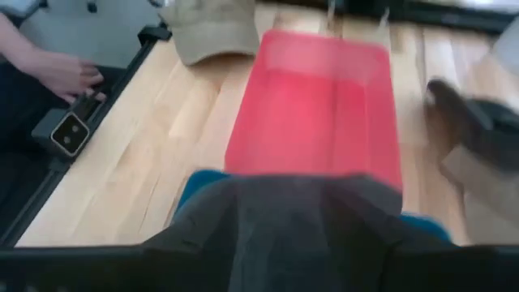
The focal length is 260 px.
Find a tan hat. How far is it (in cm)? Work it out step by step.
Location: (212, 24)
Opposite edges: (173, 33), (254, 23)
Size in the image = √((254 − 173)² + (33 − 23)²) = 82 px
Real size ≈ 14.9 cm
Distance from the camera = focal length × real size ÷ size in the image = 260 × 14.9 ÷ 82 = 47.2 cm
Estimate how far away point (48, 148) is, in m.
0.317
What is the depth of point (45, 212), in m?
0.308
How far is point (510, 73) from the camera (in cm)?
46.4
